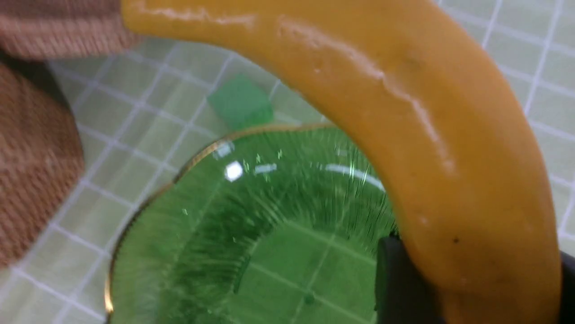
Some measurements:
[request] Range to pixel (546, 27) in centimeters? Roughly is fine.
[reply] 35
[request] What's the distance from my viewpoint to pixel (515, 51) in centimeters? Roughly is fine.
[reply] 34
[request] Estimate the distance from the camera to pixel (191, 69). Answer in centimeters. Roughly is fine.
[reply] 35
[request] Based on this photo, what's the distance between pixel (76, 172) and pixel (300, 169) in centimeters? Roughly is fine.
[reply] 17
[request] Let me know the depth of pixel (249, 208). Answer in centimeters. Roughly is fine.
[reply] 29
[request] Which lies at the greater depth: pixel (142, 234) or pixel (76, 172)?
[reply] pixel (76, 172)
[request] From this vantage point, how far off is pixel (300, 169) in centimeters? Roughly is fine.
[reply] 28
